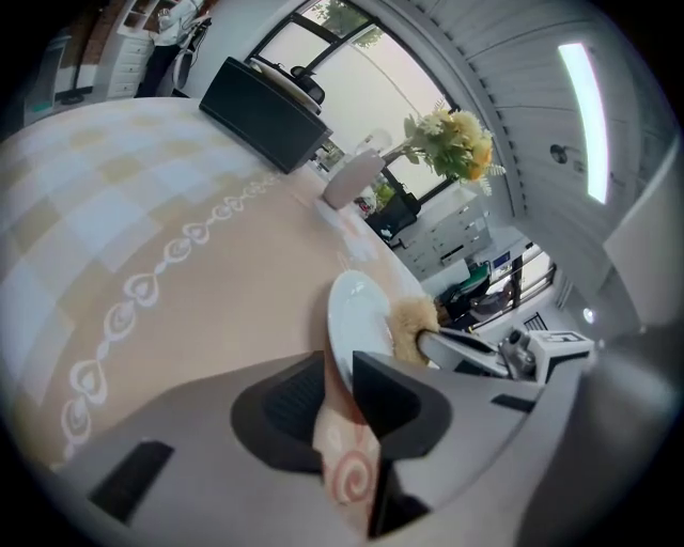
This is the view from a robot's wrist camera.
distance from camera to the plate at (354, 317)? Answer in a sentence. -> It's 15.4 centimeters away.
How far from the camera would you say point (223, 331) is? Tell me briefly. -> 7.3 centimeters, roughly.
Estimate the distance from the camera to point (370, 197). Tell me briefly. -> Looks like 229.3 centimeters.
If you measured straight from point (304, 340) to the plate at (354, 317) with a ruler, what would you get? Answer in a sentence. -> They're about 6.0 centimeters apart.
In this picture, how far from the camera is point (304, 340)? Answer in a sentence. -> The depth is 10.9 centimeters.
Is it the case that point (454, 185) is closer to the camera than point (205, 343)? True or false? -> false
